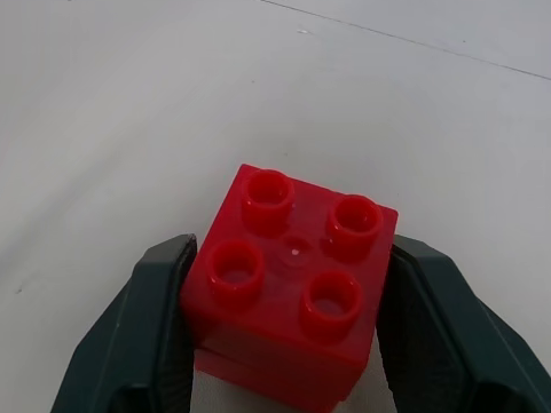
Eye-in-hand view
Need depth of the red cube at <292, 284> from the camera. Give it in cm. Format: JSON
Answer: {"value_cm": 7.5}
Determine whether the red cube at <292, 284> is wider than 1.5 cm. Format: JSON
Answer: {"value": true}
